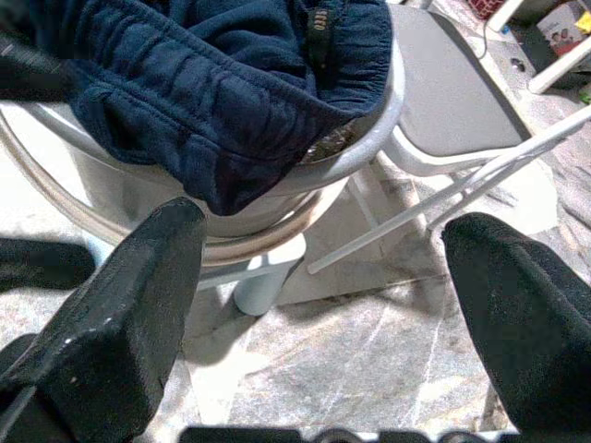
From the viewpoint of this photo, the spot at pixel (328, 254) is 875 mm away.
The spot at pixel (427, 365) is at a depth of 911 mm.
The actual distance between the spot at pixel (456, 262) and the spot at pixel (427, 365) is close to 926 mm.
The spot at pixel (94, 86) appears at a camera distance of 181 mm.
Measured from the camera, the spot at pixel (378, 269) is 985 mm away.
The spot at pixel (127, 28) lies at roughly 177 mm from the camera.
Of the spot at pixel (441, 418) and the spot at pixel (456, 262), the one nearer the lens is the spot at pixel (456, 262).
